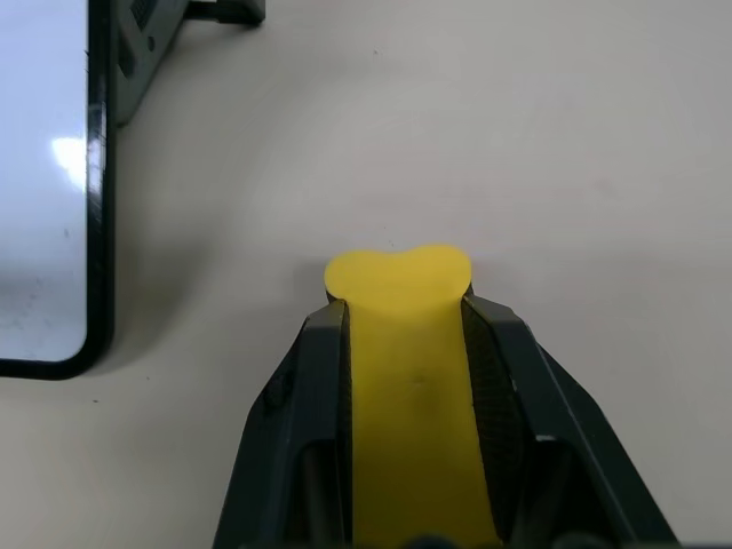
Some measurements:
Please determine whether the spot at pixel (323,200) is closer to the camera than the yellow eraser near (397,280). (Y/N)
N
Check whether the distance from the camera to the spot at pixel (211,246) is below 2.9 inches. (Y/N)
N
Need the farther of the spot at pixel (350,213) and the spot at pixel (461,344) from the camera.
spot at pixel (350,213)
